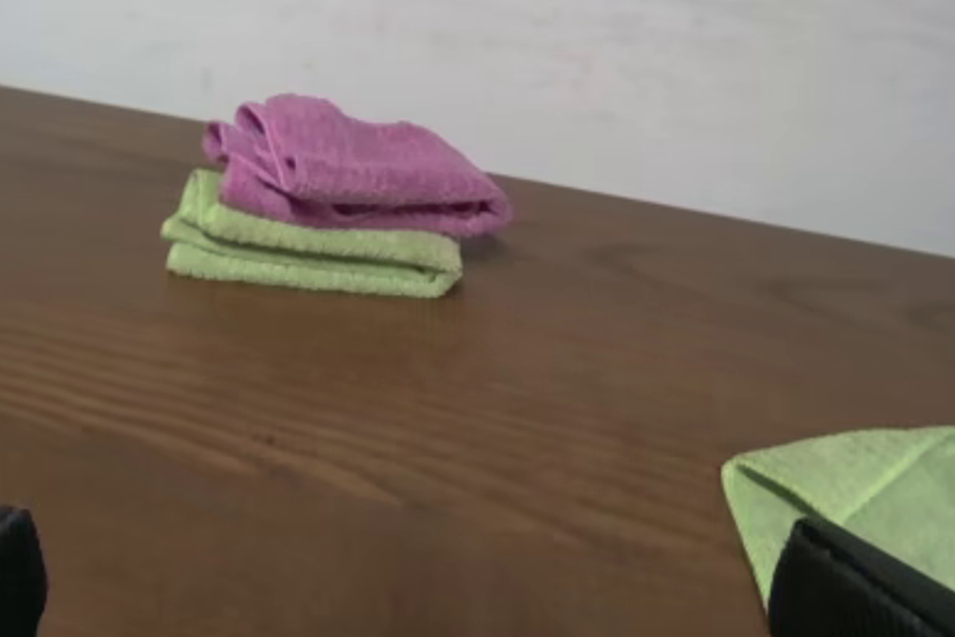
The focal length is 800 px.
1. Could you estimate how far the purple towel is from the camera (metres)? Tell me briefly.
The purple towel sits about 0.421 m away.
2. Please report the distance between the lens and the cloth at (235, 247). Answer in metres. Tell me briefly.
Around 0.437 m.
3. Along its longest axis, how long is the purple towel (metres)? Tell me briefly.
I make the purple towel about 0.167 m.
